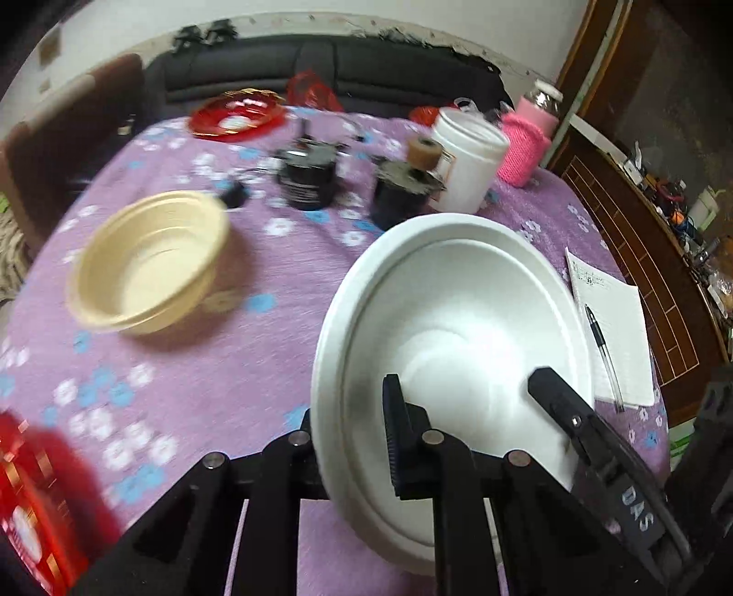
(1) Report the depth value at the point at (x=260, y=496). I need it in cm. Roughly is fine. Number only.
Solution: 5
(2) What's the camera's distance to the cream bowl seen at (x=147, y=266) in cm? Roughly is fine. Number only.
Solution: 20
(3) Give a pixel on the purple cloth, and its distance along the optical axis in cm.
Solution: (x=220, y=357), 18 centimeters
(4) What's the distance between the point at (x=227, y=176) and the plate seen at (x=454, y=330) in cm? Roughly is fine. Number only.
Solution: 30
